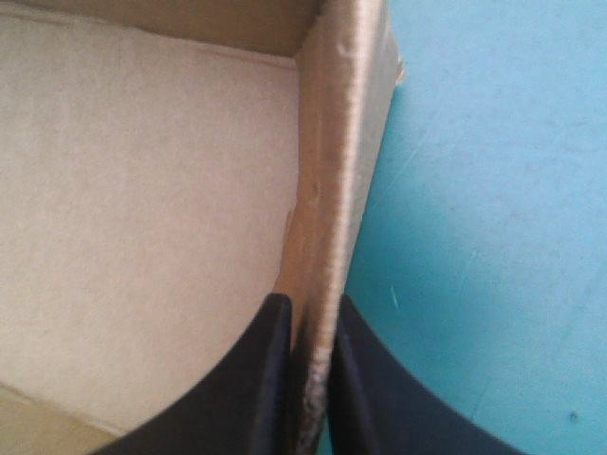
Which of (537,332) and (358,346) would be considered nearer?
(358,346)

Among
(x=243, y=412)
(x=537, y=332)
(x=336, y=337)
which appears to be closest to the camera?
(x=243, y=412)

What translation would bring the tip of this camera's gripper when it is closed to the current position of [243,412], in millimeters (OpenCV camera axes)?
(-10, -2, -53)

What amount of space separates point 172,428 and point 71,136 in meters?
0.165

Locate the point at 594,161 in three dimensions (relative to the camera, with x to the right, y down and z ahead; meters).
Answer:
(0.106, -0.016, 0.173)

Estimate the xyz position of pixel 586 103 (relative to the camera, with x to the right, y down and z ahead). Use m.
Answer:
(0.104, -0.037, 0.173)

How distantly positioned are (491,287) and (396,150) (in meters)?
0.064

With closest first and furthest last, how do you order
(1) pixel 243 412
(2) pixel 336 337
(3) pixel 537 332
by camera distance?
(1) pixel 243 412, (2) pixel 336 337, (3) pixel 537 332

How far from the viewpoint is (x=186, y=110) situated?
183mm

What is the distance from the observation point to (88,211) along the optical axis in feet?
0.659

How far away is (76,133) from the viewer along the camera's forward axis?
7.72 inches

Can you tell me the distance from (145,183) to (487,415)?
0.163m

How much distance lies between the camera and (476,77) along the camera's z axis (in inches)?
7.13

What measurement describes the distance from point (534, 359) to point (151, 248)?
0.156 m

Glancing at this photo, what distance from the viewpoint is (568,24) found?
0.174m

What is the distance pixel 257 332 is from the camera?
3.80 inches

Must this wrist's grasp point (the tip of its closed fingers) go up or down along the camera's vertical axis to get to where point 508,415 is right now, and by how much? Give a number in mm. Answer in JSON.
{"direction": "down", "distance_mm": 48}

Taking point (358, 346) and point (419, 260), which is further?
point (419, 260)

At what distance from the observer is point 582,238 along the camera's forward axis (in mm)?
174

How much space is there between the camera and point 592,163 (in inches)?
6.80

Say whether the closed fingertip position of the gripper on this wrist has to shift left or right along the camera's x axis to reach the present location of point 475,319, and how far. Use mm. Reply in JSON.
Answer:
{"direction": "right", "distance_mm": 65}

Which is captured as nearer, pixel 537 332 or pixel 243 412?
pixel 243 412

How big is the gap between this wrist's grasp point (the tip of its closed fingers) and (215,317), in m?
0.078

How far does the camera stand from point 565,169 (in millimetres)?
175

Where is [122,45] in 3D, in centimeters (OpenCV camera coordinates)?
(-7.0, -6.3, 18.5)

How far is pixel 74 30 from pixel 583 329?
22.7cm

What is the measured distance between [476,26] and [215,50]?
0.100 m
